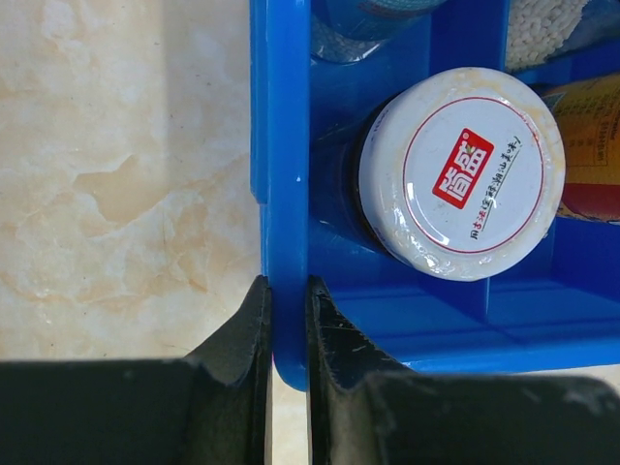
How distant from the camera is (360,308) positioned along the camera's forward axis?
20.2cm

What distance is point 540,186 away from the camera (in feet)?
0.407

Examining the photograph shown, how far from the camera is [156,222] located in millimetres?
201

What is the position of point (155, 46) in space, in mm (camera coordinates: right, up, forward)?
(-72, 86, 189)

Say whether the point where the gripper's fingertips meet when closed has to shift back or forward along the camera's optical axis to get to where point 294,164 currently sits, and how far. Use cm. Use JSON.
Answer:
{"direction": "back", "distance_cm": 2.3}

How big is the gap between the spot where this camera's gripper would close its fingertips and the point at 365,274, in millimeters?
81

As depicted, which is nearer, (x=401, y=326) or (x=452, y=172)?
(x=452, y=172)

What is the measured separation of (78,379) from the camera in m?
0.032

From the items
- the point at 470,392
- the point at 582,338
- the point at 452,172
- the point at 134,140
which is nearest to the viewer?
the point at 470,392

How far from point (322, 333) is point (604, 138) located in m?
0.120

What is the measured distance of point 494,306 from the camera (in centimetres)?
20.1

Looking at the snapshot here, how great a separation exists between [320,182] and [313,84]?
0.053m

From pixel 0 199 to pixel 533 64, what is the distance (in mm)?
248

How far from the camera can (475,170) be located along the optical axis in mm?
121

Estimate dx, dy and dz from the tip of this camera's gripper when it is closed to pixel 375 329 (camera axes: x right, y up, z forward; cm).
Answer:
(3.5, -2.3, 3.3)

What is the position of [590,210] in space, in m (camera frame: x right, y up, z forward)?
(0.104, 0.008, 0.159)

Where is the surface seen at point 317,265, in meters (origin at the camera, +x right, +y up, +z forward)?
(0.003, -0.017, 0.216)

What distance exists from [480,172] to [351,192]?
0.040 m

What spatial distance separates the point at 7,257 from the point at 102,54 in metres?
0.104

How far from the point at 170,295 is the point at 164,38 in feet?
0.404

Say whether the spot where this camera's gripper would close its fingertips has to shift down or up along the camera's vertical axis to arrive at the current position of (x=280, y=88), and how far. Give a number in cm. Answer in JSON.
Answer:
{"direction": "up", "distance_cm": 6.2}

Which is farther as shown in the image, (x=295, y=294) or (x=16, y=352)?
(x=16, y=352)

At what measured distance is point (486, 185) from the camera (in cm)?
12.2

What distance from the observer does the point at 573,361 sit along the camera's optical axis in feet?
0.557

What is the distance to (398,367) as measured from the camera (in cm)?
7.4

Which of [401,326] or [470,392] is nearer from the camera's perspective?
[470,392]

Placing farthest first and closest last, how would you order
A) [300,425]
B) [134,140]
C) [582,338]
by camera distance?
1. [300,425]
2. [134,140]
3. [582,338]
